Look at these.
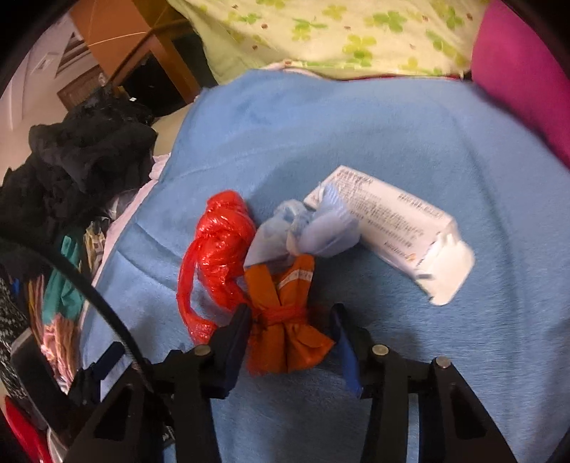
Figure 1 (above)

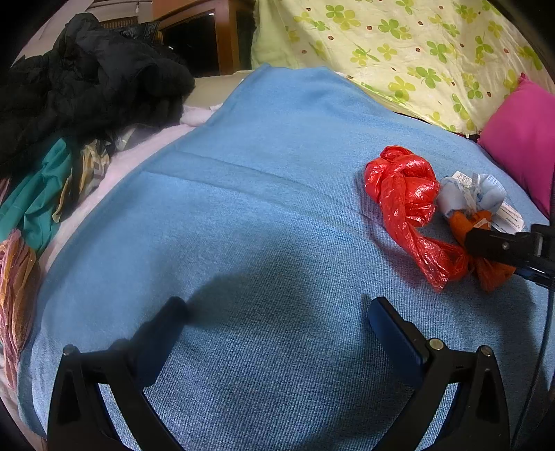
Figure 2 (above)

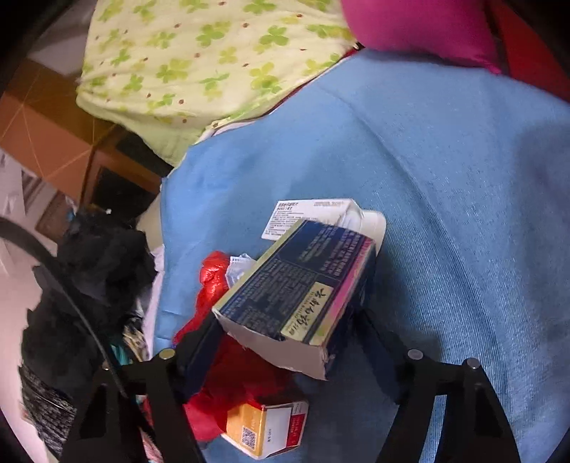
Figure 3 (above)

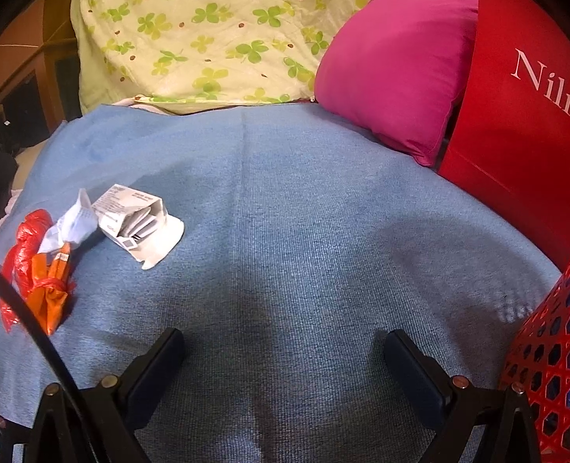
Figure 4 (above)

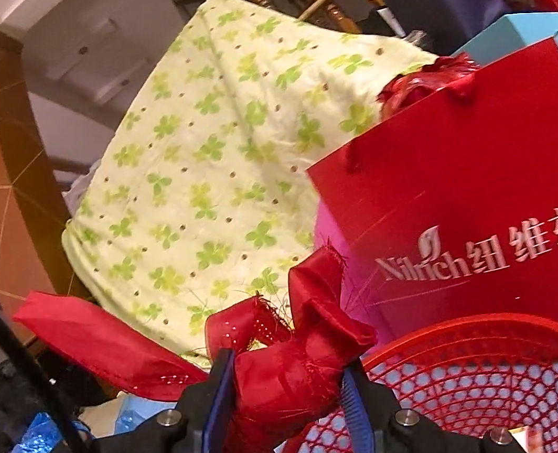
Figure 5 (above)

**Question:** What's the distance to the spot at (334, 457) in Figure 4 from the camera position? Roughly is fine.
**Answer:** Roughly 63 millimeters.

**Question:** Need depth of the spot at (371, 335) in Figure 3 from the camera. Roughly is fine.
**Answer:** Roughly 92 millimeters.

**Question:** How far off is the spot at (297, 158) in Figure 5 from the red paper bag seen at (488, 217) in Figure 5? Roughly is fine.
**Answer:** Looks like 685 millimeters.

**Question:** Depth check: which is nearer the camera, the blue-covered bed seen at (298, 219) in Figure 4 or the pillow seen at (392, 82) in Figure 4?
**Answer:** The blue-covered bed, I think.

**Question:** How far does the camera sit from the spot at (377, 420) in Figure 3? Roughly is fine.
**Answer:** The camera is 104 millimeters from the spot at (377, 420) in Figure 3.

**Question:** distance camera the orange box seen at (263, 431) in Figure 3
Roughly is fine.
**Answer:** Around 107 millimeters.

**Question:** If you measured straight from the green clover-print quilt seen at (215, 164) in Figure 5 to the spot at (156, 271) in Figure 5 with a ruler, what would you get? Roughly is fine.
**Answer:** The distance is about 457 millimeters.

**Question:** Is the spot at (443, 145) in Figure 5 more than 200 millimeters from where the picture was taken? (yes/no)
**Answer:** Yes.

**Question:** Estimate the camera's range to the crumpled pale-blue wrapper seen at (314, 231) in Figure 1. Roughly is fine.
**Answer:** Depth: 118 millimeters.

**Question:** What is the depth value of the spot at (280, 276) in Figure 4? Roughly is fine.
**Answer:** Around 132 millimeters.

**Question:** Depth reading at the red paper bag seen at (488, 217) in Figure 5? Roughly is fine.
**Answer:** That's 246 millimeters.

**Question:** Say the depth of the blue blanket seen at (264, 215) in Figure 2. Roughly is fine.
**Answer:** Close to 153 millimeters.

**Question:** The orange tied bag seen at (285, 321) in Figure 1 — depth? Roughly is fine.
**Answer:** Looks like 115 millimeters.

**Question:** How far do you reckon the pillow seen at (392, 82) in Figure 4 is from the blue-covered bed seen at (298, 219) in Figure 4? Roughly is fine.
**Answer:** roughly 247 millimeters

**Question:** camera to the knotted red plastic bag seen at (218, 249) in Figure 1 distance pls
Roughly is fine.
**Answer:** About 153 millimeters.

